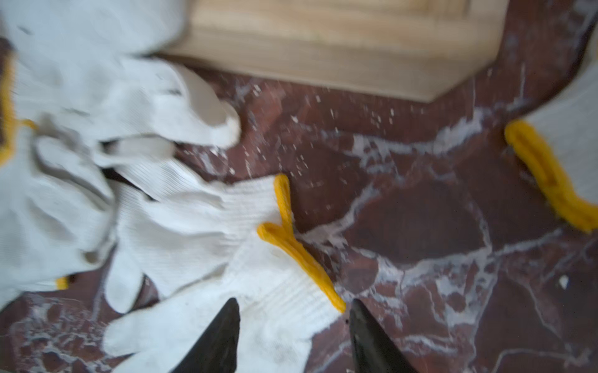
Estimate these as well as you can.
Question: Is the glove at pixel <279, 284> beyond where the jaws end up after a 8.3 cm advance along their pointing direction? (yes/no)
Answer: No.

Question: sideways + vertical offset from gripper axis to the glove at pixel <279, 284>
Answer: Left by 1.0 cm, down by 3.3 cm.

